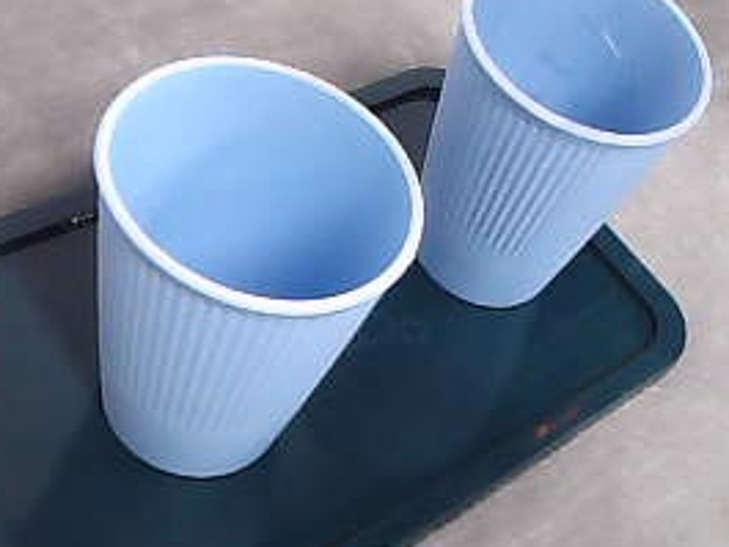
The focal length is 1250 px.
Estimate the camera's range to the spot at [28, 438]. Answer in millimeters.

384 mm

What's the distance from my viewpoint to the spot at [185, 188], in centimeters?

36.6 cm

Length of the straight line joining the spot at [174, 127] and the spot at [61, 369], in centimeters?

9.8 cm

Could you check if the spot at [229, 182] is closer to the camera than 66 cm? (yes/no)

yes

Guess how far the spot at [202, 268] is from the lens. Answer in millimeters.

392 mm

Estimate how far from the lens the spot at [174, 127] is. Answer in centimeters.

34.9 cm

